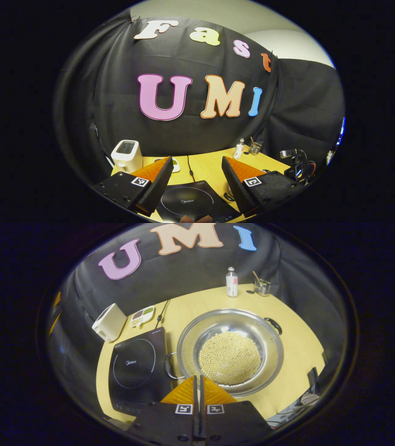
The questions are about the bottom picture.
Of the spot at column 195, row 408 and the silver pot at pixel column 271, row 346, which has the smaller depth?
The spot at column 195, row 408, by the look of it.
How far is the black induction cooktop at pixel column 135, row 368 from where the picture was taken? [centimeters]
The black induction cooktop at pixel column 135, row 368 sits about 24.4cm away.
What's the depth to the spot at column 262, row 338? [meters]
The camera is 0.260m from the spot at column 262, row 338.
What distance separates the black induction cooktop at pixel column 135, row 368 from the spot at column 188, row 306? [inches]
roughly 15.8in
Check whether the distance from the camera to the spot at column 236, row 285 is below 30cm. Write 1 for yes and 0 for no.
0
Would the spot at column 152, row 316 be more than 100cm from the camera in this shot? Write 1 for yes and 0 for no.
0
